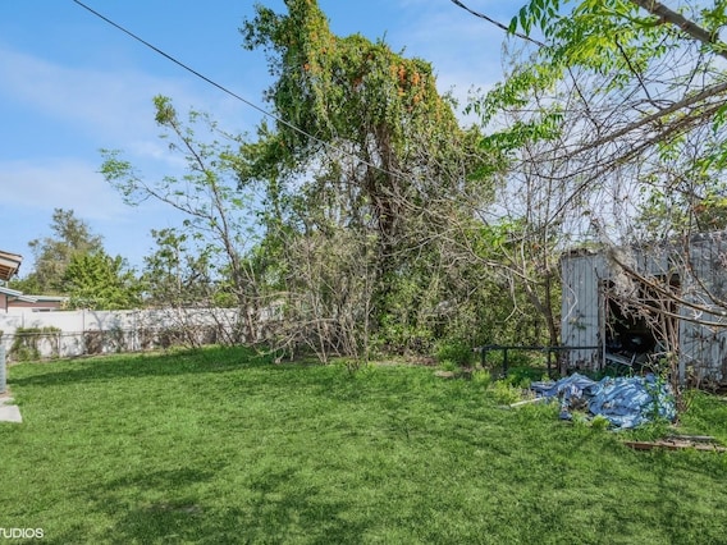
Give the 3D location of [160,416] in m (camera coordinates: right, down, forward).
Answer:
(-2.76, 1.96, 6.81)

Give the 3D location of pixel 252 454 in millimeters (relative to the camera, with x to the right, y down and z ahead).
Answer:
(-1094, 1799, 4974)

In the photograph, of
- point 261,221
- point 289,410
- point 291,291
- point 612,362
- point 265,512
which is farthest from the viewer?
point 261,221

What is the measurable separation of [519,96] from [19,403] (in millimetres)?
8377

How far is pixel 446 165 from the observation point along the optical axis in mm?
11364

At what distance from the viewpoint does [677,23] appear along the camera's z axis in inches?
73.2

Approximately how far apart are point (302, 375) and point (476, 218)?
15.2ft

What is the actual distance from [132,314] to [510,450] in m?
15.9

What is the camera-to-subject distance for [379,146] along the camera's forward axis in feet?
41.7

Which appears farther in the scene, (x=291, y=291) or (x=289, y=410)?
(x=291, y=291)

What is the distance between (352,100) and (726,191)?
9779 millimetres

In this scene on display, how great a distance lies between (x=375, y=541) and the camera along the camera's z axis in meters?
3.14

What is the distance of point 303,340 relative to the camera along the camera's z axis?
40.1ft

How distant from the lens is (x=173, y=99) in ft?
51.1

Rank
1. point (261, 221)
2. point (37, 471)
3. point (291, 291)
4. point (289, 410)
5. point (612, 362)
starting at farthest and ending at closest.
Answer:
1. point (261, 221)
2. point (291, 291)
3. point (612, 362)
4. point (289, 410)
5. point (37, 471)

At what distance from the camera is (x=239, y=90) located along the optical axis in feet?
21.2

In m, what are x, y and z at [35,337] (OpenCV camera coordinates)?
(-10.49, 2.06, 15.88)

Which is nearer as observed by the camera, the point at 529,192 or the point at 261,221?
the point at 529,192

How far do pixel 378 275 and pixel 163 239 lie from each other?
741 centimetres

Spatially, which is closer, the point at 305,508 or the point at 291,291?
the point at 305,508

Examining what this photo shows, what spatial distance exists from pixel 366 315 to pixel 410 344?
2.95 m

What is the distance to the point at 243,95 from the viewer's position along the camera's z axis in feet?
21.0

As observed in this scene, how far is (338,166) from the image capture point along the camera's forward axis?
42.6 ft
